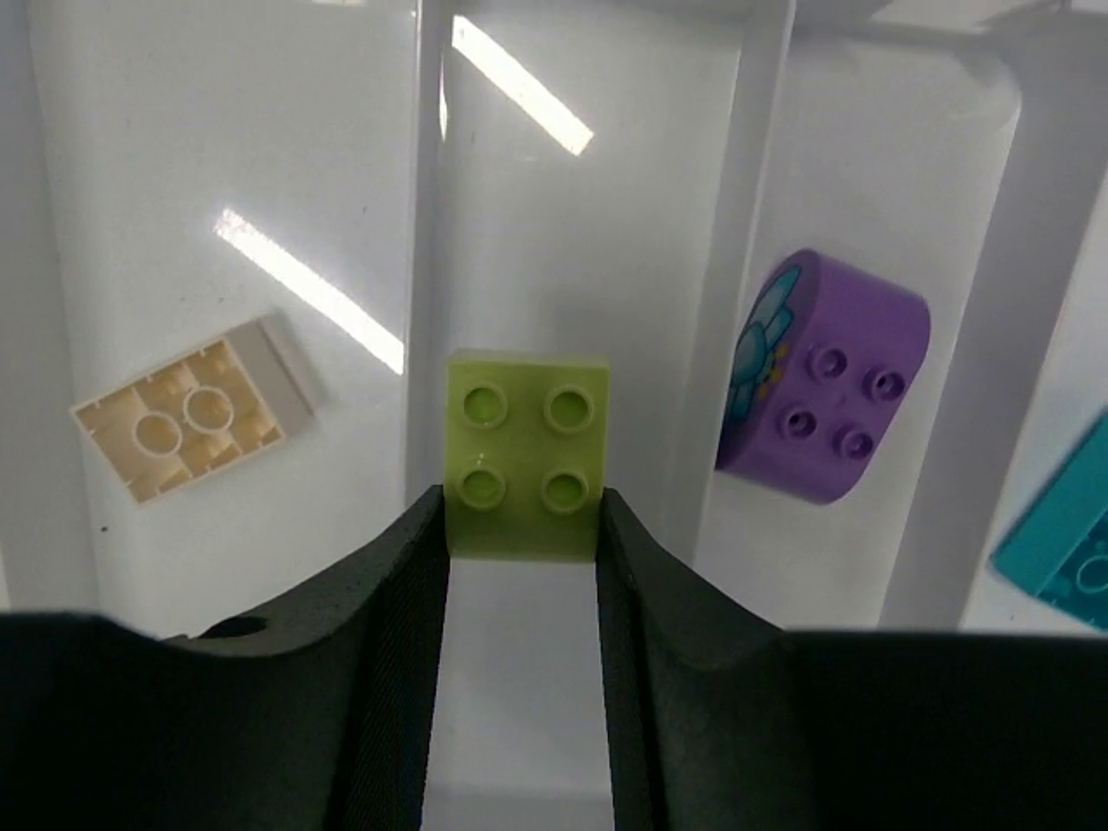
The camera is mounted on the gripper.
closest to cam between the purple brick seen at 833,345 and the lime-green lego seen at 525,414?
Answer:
the lime-green lego
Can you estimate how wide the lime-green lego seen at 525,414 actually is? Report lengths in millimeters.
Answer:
approx. 31 mm
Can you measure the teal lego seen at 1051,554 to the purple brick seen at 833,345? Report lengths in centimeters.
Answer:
approx. 11.6 cm
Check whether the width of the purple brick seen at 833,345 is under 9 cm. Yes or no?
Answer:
yes
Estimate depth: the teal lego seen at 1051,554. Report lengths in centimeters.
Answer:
approx. 20.6 cm
